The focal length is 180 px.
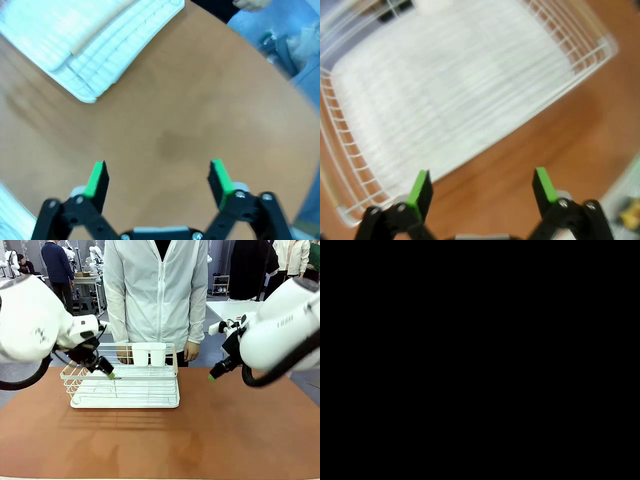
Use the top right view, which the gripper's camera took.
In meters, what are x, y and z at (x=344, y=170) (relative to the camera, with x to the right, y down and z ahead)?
(-0.277, 0.098, 0.290)

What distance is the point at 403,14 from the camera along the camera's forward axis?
1.102 feet

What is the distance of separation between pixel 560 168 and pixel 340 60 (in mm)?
537

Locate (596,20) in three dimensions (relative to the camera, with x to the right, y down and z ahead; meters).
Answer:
(0.318, -0.278, 0.364)

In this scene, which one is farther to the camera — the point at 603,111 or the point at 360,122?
the point at 603,111

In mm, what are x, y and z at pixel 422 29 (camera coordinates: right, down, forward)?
(-121, -197, 334)

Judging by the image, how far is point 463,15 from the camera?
1.121 feet

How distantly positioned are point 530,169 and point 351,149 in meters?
0.351

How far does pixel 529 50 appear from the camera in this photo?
0.340 m

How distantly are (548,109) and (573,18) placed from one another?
261 mm

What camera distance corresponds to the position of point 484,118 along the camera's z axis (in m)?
0.321

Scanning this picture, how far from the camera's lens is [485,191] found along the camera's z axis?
1.015 ft

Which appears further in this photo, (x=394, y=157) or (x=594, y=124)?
(x=594, y=124)

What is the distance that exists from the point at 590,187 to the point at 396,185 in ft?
1.292

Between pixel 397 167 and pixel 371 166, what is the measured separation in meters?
0.056

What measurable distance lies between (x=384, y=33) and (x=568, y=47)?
1.344ft

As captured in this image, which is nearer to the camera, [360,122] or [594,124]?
[360,122]

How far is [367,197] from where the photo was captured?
28.8 centimetres

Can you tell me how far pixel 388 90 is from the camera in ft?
1.033

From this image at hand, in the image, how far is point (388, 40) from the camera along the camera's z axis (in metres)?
0.328

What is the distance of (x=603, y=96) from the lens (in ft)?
1.129
